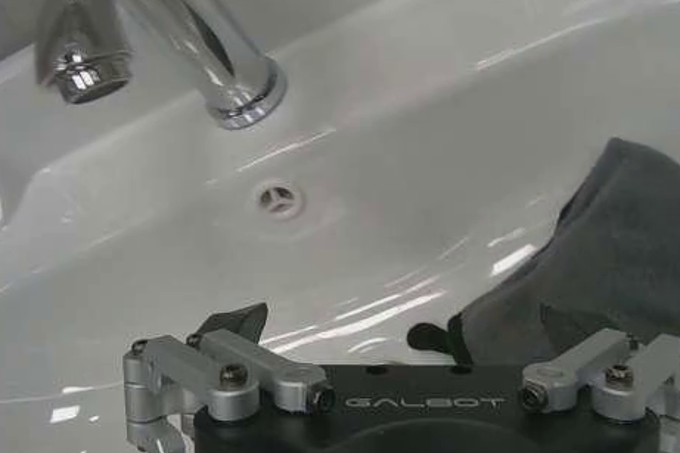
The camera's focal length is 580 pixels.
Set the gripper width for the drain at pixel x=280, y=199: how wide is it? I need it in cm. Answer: Approximately 2.7 centimeters
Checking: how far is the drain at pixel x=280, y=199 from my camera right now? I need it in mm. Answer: Approximately 329 millimeters
